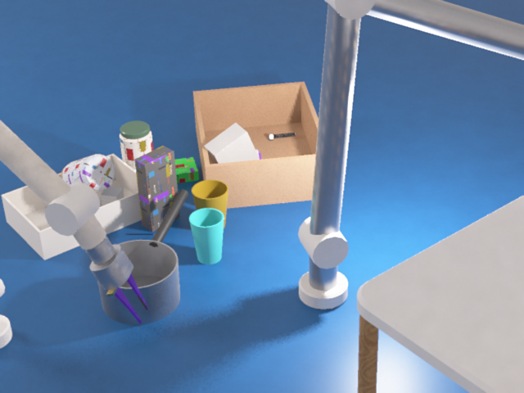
The distance from the camera to point <212, 203> is 7.4 ft.
The distance from the camera to the pot at <147, 272> is 7.1 ft.
From the lens, the box at <232, 146> is about 7.8 ft away.
The distance of the pot at <147, 272> from the box at <232, 146> is about 1.3 ft.
Out of point <321, 106> and the jar at <90, 172>, closest to the camera is point <321, 106>.
In camera coordinates, the cup at <207, 234> has a depth of 7.1 ft.
The direct distance between the cup at <207, 234> and the jar at <90, 172> works out to 1.1 ft.
The camera's distance to point <252, 47> comes out to 10.5 ft.
